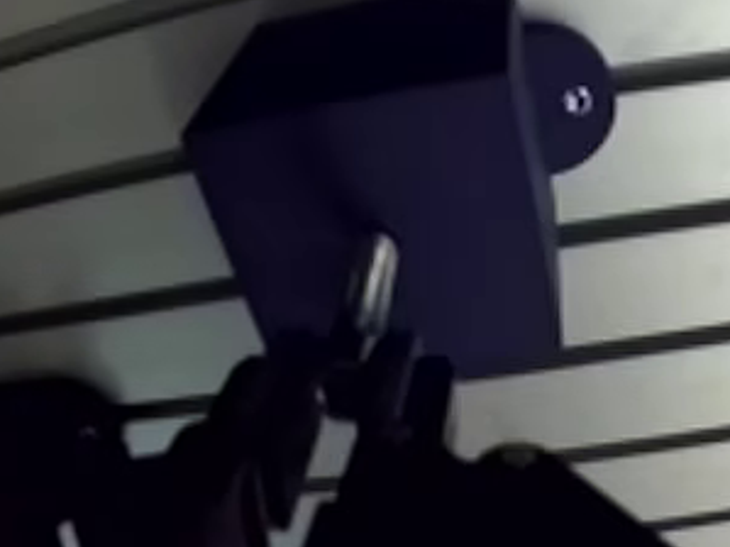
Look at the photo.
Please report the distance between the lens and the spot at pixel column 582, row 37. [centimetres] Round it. Approximately 25 centimetres.
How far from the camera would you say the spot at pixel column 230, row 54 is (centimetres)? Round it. Approximately 27 centimetres.
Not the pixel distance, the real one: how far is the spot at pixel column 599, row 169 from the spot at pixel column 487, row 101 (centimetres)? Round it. Approximately 10 centimetres.
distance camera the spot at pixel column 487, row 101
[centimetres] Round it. Approximately 19 centimetres.
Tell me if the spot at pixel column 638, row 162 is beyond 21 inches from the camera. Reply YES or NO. NO.
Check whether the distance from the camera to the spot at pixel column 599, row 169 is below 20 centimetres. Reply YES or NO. NO.
